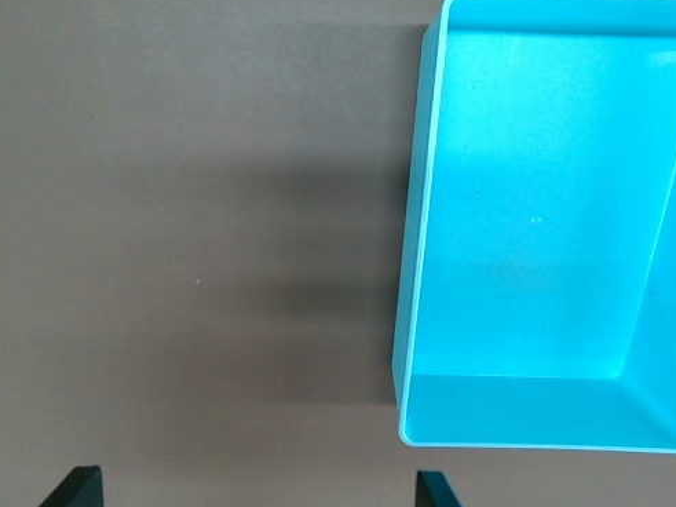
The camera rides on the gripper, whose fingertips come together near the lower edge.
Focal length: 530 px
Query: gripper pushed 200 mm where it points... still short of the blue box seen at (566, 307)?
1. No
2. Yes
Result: 2
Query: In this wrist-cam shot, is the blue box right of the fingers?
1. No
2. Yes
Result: 2
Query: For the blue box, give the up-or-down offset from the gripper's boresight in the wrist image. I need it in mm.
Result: up 6 mm
